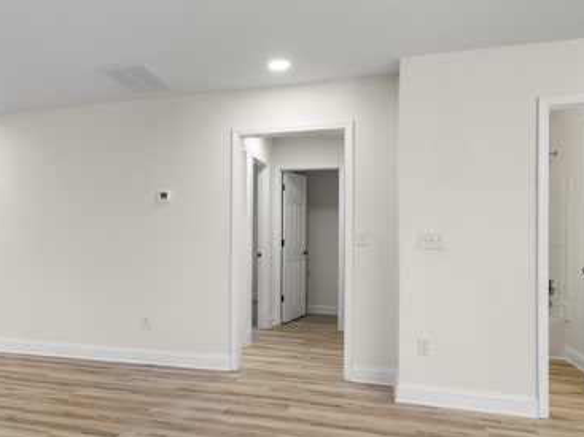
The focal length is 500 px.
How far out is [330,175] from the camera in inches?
330

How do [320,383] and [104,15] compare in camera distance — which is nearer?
[104,15]

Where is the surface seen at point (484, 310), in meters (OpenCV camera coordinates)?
(1.33, 0.65, 3.77)

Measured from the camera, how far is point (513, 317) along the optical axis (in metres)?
3.73

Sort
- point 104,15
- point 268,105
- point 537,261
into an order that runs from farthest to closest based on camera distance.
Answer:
point 268,105 > point 537,261 > point 104,15

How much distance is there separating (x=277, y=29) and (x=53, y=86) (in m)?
2.26

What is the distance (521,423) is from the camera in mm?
3523

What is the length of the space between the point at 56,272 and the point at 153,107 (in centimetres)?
197

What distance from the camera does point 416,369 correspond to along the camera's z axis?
3.84 m

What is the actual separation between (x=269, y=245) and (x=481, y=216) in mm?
3329

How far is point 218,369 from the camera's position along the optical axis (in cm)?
453

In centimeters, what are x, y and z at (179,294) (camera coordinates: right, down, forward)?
(-108, 72, 465)

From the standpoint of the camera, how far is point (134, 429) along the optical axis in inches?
120

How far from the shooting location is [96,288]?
481 centimetres

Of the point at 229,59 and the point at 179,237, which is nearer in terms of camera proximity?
the point at 229,59

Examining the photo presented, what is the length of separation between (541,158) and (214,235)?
2.62 meters

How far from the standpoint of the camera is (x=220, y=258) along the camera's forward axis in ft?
15.0

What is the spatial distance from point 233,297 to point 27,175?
259cm

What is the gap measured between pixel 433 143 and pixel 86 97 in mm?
3156

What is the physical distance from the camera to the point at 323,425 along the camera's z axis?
330cm

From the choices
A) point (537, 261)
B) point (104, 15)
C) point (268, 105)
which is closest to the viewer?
point (104, 15)

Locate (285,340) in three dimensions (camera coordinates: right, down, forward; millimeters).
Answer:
(-99, 1455, 5998)

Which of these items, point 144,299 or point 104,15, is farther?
point 144,299
